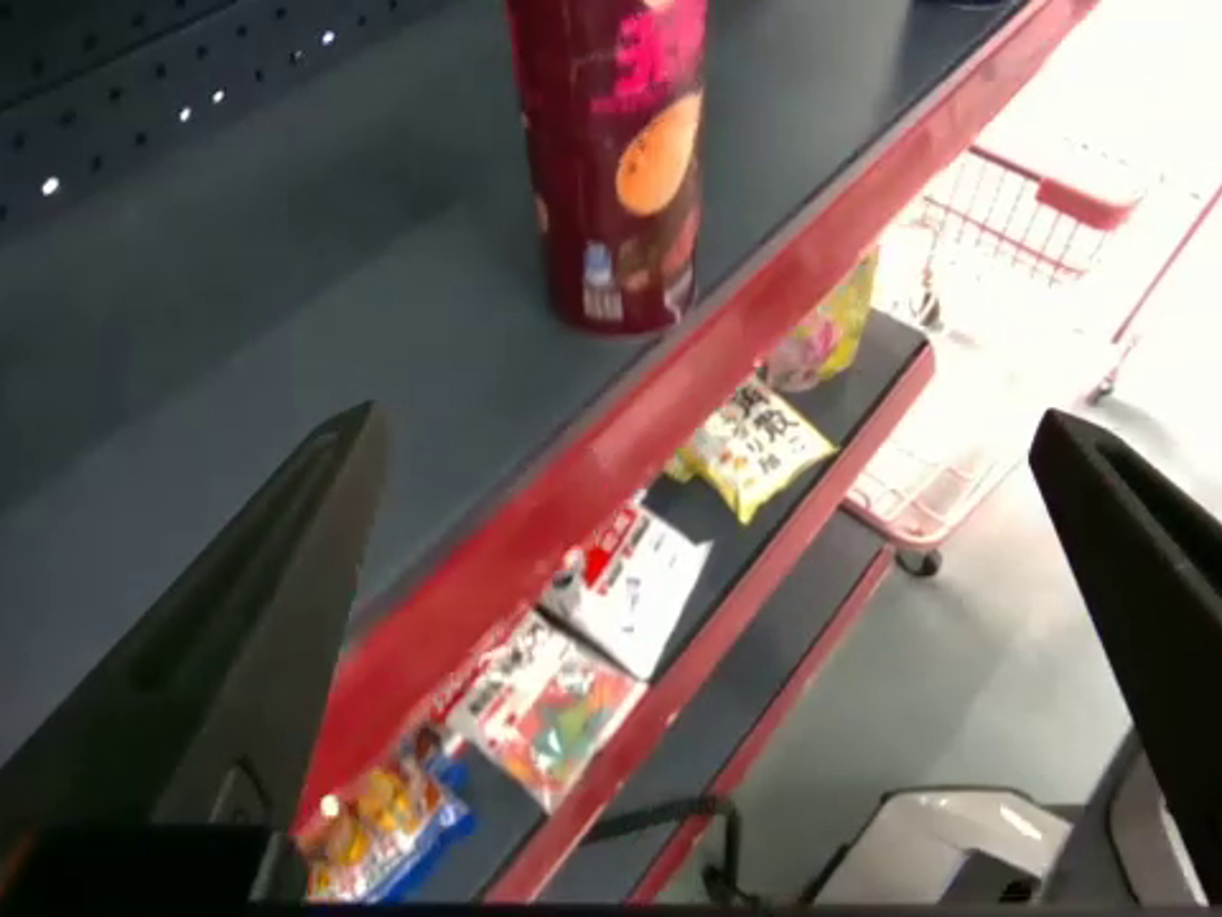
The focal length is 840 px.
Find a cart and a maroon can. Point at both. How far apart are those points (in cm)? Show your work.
Cart: pixel (1037, 243), depth ≈ 83.9 cm
Maroon can: pixel (607, 52), depth ≈ 26.3 cm
Gap across the image ≈ 41.2 cm
Depth gap = 83.9 − 26.3 = 57.6 cm
Total distance = √(gap across the image² + depth gap²) = √(41.2² + 57.6²) = 70.8 cm
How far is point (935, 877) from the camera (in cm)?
87.8
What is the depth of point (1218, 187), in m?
1.008
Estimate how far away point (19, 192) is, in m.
0.398
